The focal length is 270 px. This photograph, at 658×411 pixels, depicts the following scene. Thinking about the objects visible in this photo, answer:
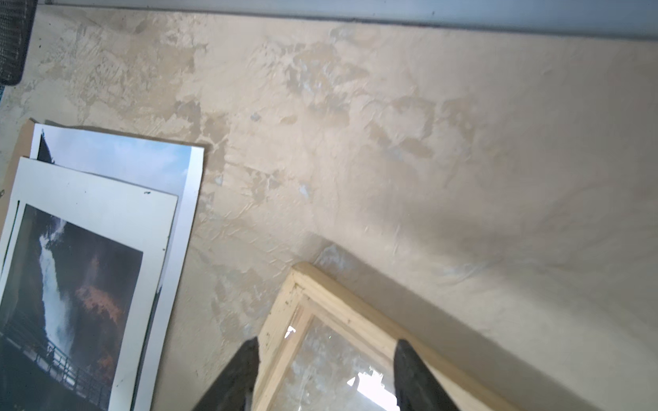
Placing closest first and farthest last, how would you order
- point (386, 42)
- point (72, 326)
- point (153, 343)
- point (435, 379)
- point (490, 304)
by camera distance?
point (435, 379) < point (490, 304) < point (386, 42) < point (153, 343) < point (72, 326)

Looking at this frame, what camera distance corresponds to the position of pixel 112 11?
0.988 feet

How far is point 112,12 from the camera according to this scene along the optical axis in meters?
0.301

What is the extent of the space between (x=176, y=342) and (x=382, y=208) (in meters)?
0.185

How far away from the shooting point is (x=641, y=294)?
11.2cm

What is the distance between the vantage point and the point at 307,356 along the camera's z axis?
16.3 cm

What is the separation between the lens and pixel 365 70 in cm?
17.2

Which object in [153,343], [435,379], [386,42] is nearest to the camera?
[435,379]

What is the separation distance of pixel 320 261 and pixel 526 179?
117 mm

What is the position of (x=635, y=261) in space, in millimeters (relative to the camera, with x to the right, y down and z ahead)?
(129, 22, 114)

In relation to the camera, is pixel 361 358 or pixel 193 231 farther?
pixel 193 231

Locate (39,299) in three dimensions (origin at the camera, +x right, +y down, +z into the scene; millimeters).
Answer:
(-309, 94, 279)

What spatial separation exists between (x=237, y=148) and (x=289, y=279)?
108 mm

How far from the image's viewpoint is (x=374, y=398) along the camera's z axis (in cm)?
14.6

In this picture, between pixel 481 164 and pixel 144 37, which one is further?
pixel 144 37

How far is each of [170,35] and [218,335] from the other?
10.19 inches

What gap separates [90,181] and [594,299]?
1.293ft

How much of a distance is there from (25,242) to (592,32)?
527mm

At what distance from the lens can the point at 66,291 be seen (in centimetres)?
26.1

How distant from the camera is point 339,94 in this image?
0.177m

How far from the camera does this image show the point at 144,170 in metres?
0.240

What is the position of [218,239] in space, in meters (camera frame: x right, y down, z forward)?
(-0.084, 0.024, 0.201)

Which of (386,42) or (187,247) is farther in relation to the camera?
(187,247)
